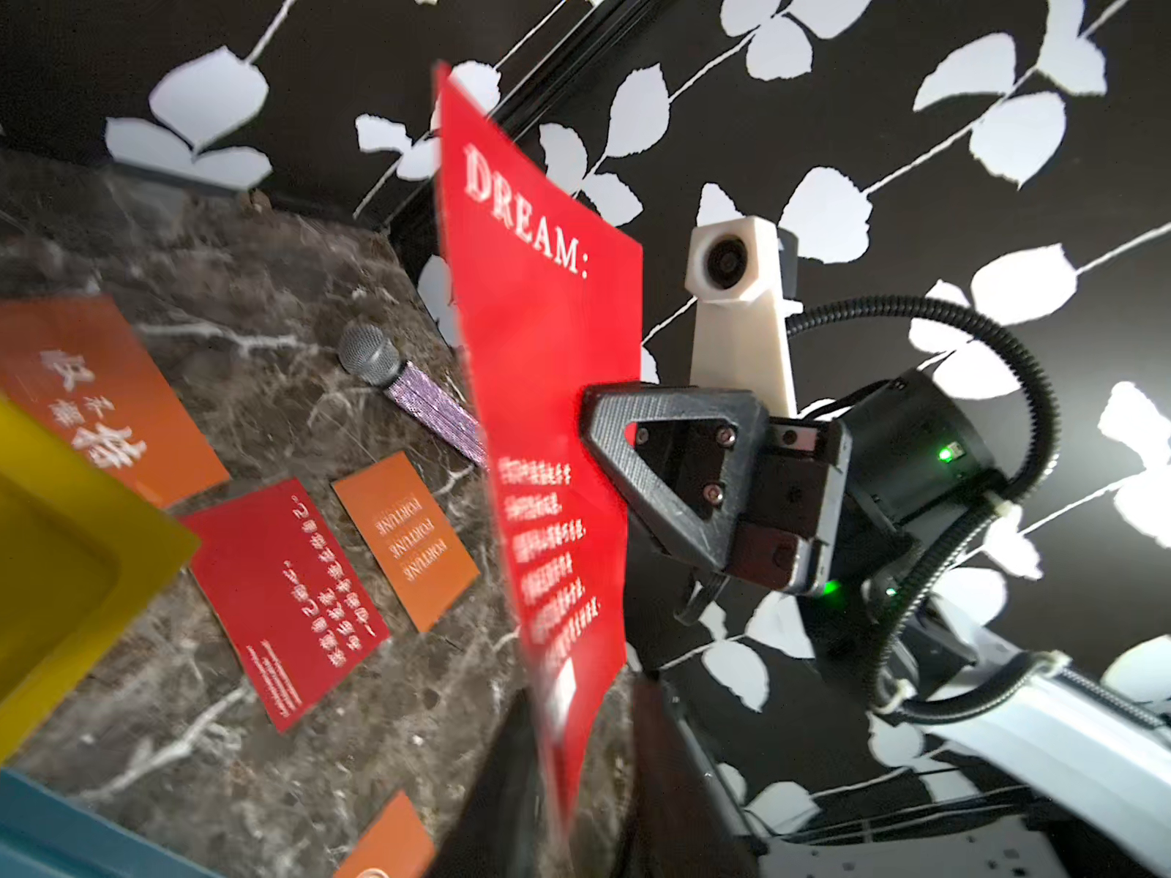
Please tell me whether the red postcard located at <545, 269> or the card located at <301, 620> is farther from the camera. card
